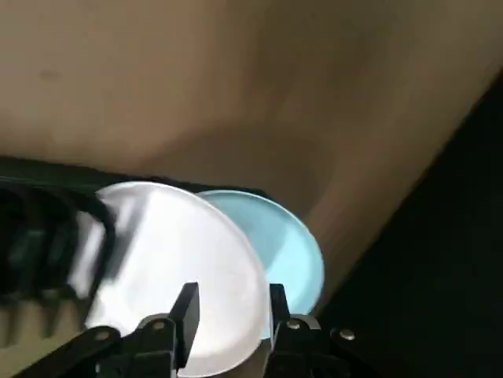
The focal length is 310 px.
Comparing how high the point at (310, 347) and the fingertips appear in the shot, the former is lower.
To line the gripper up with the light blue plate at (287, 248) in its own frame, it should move 4.5 cm right and 2.7 cm down.
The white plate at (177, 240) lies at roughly 26.7 cm from the camera.
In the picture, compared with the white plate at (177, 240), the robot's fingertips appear lower.
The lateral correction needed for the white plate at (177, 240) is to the left.
